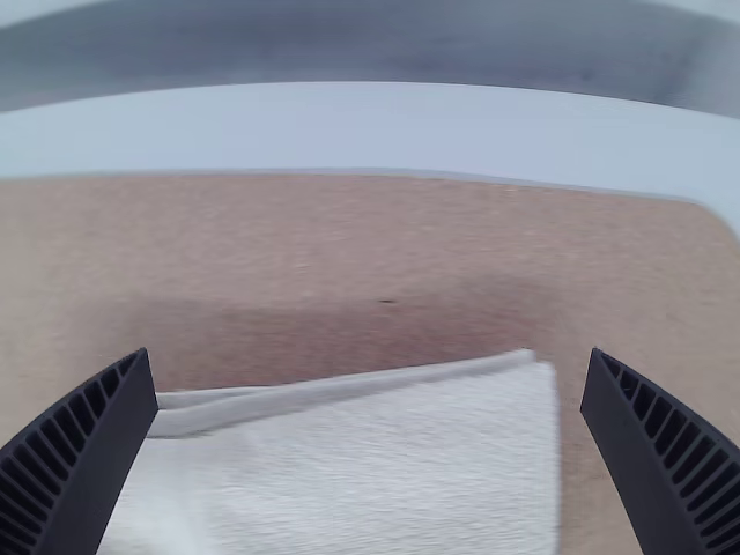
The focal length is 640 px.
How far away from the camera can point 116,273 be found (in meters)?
0.296

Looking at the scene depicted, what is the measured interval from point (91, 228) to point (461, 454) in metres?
0.217

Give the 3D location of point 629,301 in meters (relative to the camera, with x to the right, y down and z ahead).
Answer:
(0.115, 0.005, 0.272)

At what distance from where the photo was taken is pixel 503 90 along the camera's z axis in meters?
0.312

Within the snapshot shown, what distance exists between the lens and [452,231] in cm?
28.6

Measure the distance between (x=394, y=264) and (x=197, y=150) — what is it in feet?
0.400

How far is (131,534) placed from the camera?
0.253 metres

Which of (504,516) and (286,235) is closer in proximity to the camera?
(504,516)

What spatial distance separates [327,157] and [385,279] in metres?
0.068

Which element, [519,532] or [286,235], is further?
[286,235]

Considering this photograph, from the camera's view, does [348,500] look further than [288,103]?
No

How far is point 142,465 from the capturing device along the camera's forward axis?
0.860 ft

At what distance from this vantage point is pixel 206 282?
0.951 feet

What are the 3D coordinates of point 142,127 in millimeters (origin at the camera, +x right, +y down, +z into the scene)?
(-132, -92, 324)

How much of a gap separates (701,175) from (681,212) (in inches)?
1.17

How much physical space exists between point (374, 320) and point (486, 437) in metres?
0.071

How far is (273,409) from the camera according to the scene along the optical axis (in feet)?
0.898

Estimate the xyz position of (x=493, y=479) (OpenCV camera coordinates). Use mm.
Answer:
(49, 81, 259)

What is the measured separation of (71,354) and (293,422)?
122 mm

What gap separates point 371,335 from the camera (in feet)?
0.909

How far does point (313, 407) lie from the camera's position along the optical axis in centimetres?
27.3
